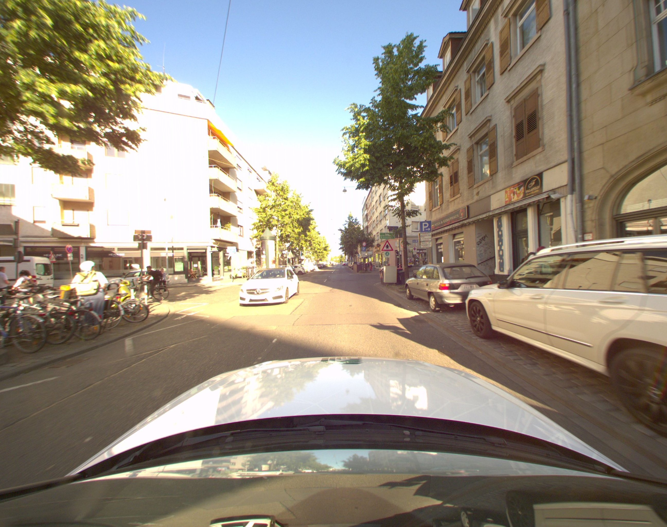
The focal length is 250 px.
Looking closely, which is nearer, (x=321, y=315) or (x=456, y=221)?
(x=321, y=315)

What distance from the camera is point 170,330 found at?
6317 millimetres

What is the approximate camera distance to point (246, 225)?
3344 cm

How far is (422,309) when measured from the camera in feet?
25.9

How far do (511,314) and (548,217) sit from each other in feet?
24.4

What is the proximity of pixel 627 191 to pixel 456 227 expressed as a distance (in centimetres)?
787

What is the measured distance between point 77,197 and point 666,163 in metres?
31.2

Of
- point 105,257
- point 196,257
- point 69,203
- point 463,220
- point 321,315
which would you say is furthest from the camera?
point 196,257

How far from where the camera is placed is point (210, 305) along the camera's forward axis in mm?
9916

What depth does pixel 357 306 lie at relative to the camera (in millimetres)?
8941

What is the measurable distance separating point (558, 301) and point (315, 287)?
44.4 ft

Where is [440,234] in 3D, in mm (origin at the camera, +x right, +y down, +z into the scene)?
(6966, -1860, 16929)

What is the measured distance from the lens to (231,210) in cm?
2690

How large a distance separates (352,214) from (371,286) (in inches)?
1935

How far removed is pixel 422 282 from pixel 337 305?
119 inches

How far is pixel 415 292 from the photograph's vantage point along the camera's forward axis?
10126 mm

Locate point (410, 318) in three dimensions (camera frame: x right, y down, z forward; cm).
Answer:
(199, 153, 688)

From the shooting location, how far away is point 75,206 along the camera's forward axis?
2054cm

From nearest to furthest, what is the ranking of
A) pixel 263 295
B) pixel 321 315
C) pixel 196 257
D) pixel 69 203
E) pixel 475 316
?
pixel 475 316 → pixel 321 315 → pixel 263 295 → pixel 69 203 → pixel 196 257

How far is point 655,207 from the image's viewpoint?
5.86 meters

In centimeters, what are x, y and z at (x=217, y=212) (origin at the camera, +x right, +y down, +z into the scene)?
(-1282, -514, 2647)

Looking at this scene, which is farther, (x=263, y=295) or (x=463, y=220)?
(x=463, y=220)

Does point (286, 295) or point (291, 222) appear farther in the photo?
point (291, 222)
